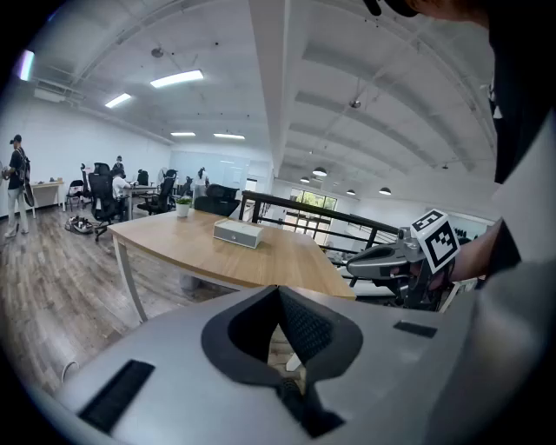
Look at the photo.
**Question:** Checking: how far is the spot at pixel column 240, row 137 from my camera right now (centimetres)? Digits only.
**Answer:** 436

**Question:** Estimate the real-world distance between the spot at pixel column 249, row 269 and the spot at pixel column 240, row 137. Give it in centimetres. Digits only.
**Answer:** 532

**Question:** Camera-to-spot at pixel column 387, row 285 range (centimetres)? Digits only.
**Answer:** 20

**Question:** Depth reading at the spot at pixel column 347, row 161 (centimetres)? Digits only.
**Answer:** 507

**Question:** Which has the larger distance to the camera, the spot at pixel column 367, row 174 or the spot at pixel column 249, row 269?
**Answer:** spot at pixel column 367, row 174

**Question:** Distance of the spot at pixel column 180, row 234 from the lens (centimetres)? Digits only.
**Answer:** 61

